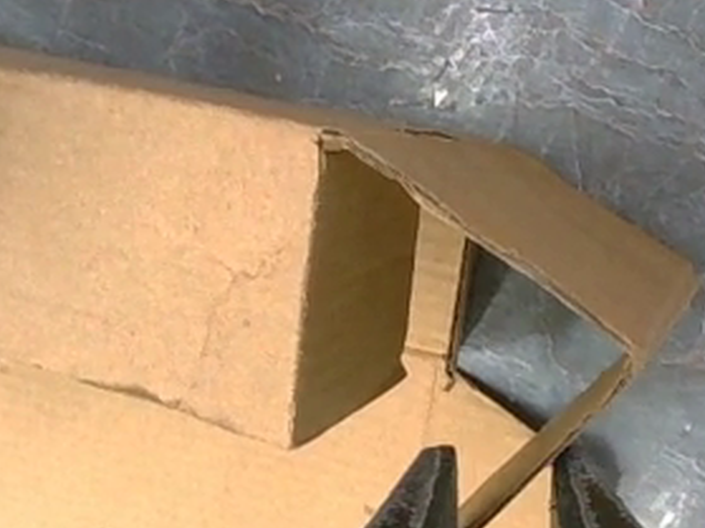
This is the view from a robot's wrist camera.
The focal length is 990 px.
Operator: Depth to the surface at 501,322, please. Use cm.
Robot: 22.5 centimeters
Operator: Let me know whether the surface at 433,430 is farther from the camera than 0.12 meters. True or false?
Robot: True
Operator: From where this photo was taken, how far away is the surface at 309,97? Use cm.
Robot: 23.6 centimeters
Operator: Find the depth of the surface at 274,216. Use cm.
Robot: 14.4 centimeters
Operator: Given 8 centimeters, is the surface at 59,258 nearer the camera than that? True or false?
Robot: False
